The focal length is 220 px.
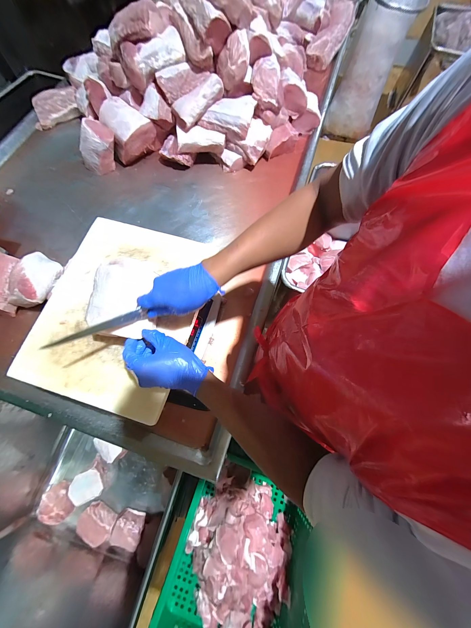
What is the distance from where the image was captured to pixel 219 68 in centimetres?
71.8

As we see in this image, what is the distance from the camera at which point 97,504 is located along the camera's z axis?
3.283 ft

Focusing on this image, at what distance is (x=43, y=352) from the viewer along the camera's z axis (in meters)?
0.431

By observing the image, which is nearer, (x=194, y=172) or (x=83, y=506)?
(x=194, y=172)

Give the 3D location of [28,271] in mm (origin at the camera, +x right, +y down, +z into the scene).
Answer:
(-561, -114, 598)

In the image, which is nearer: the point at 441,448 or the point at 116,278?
the point at 441,448

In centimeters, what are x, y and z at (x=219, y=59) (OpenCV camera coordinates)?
(-5.4, -84.5, 73.3)

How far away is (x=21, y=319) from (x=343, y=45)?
1.719m

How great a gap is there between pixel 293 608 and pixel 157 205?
1.258 m

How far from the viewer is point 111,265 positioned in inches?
16.61

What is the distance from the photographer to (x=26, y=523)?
37.88 inches

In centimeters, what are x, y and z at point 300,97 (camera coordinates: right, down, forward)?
(23.4, -77.5, 79.1)

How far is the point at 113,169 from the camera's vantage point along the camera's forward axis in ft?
2.772

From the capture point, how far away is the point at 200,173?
2.797 feet

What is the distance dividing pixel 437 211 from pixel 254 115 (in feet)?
2.893

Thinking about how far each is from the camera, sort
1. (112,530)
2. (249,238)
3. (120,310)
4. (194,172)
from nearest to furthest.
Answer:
1. (249,238)
2. (120,310)
3. (194,172)
4. (112,530)

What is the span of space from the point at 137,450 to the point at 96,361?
25.2cm

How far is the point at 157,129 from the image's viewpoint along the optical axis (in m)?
0.811

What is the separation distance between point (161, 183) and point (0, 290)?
59.9 cm

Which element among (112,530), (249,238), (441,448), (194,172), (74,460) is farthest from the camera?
(74,460)

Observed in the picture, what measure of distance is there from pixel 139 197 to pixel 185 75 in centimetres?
41.3

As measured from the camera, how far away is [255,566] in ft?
2.023

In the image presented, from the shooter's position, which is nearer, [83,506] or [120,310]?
[120,310]
